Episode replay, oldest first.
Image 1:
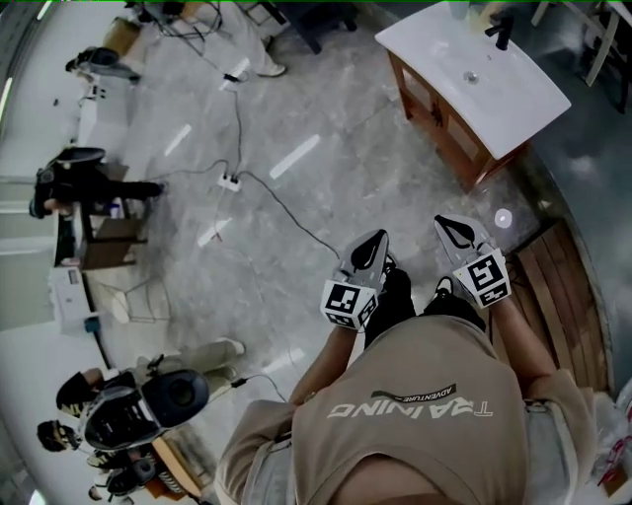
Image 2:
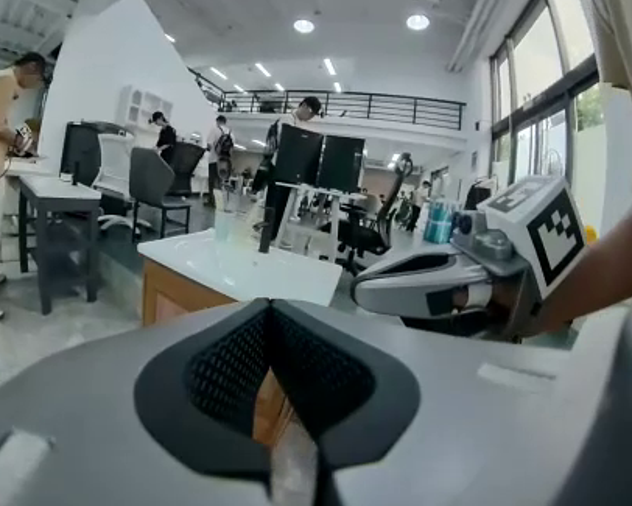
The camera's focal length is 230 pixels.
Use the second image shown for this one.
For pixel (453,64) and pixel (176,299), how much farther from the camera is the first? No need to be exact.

12 feet

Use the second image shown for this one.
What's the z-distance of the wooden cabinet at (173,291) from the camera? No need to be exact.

2 feet

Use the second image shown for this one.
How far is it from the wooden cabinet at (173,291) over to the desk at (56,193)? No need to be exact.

4 feet

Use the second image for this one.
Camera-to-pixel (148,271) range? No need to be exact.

2 feet

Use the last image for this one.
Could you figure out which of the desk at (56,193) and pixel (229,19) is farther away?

Pixel (229,19)

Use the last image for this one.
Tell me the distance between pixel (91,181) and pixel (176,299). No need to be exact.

7 feet

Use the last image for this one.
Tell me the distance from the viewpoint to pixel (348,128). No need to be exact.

18 feet

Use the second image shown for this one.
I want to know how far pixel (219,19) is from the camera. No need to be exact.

14 feet

